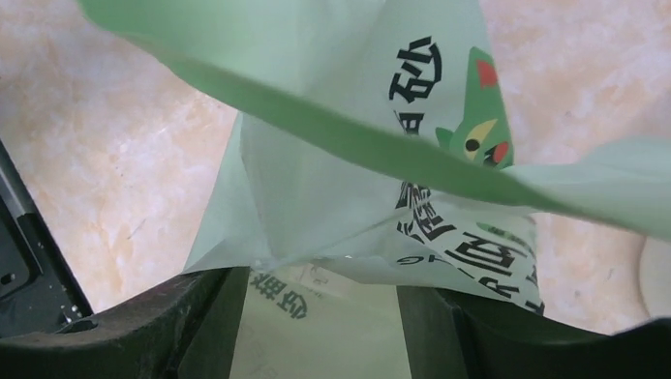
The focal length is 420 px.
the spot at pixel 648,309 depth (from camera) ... 0.312 m.
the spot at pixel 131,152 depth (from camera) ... 0.324 m.
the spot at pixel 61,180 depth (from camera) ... 0.322 m.
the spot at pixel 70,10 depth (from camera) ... 0.328 m.
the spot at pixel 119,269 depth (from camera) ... 0.319 m.
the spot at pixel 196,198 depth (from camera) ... 0.323 m.
